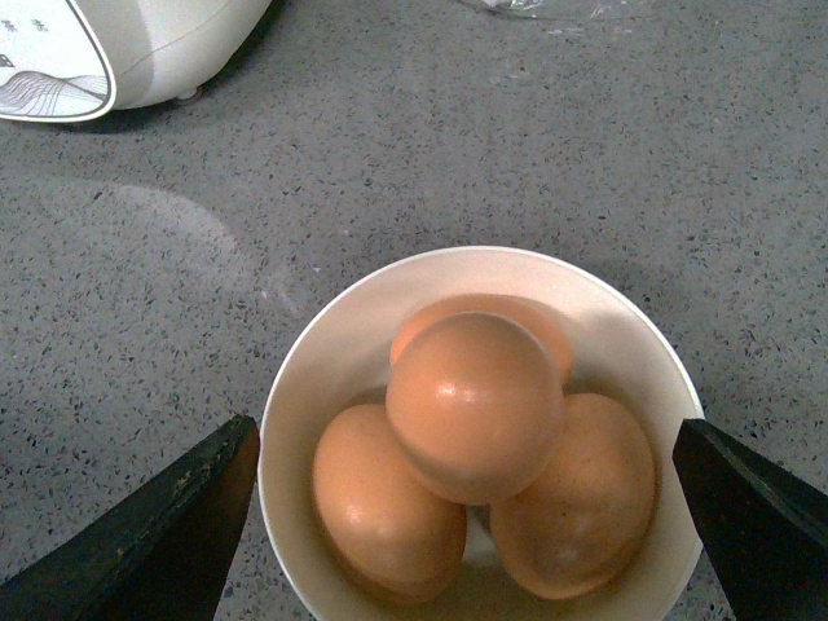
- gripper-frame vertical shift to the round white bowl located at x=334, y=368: 25 mm down
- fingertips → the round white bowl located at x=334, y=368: 69 mm
